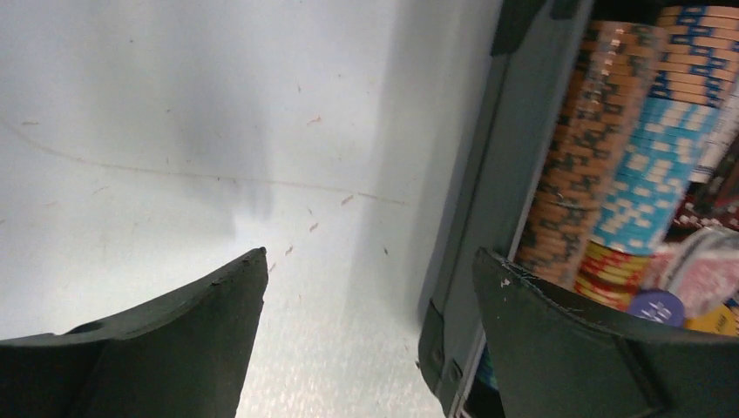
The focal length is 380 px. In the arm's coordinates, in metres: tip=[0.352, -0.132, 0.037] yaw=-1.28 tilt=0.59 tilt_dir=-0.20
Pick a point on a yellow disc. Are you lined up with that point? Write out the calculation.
Yellow disc: pixel (716, 322)
Spot straight below the gripper: (350, 230)
Offset right in the image ≈ 0.228 m
Offset up in the image ≈ -0.081 m
Image right, in the arm's axes = (cos(yaw), sin(yaw)) = (cos(-1.28), sin(-1.28)) = (0.287, -0.958)
Image up, in the arm's axes = (-sin(yaw), cos(yaw)) = (0.958, 0.287)
Move = offset right × image right + offset up × image up = 0.228 × (0.287, -0.958) + (-0.081) × (0.958, 0.287) = (-0.012, -0.242) m
Goal = tip + move = (0.352, -0.132) + (-0.012, -0.242) = (0.340, -0.374) m
Length of the move = √((-0.012)² + (-0.242)²) = 0.242 m
Lined up (within 0.02 m)? 0.242 ≥ 0.02, so no
